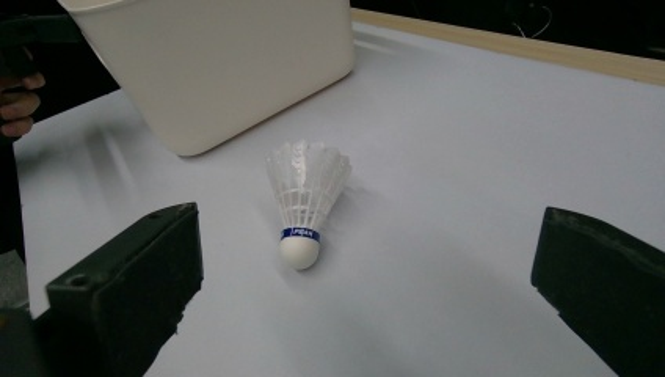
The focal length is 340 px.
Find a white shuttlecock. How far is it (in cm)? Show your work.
Location: (303, 198)
Opposite edges: (279, 244), (317, 144)
Size in the image = √((317 - 279)² + (244 - 144)²) = 107 px
Real size ≈ 7.1 cm
Depth = focal length · real size / size in the image = 340 · 7.1 / 107 = 22.6 cm
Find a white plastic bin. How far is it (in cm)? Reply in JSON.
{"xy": [220, 65], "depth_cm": 30.4}
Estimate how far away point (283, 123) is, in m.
0.365
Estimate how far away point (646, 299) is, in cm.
6.1
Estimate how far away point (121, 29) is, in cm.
25.0
